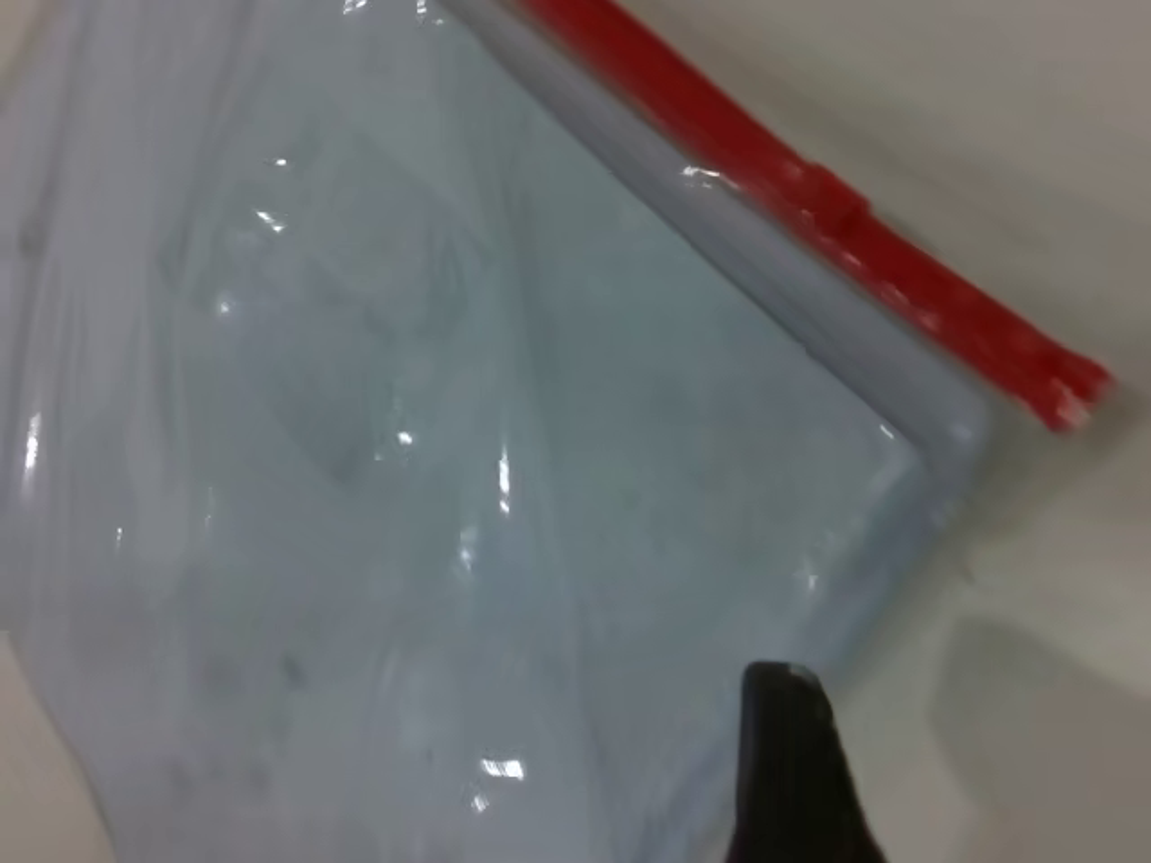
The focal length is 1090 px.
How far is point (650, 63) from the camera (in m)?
0.212
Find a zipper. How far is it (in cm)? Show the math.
Position in the image: (810, 198)
Opposite edges: (788, 225), (828, 172)
Apparent size = sqrt((828 - 788)^2 + (225 - 172)^2) = 66 px
Physical size ≈ 1.1 cm
Depth = focal length * physical size / apparent size = 1090 * 1.1 / 66 = 18.2 cm
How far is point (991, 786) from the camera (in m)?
0.170
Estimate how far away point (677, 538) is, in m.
0.204
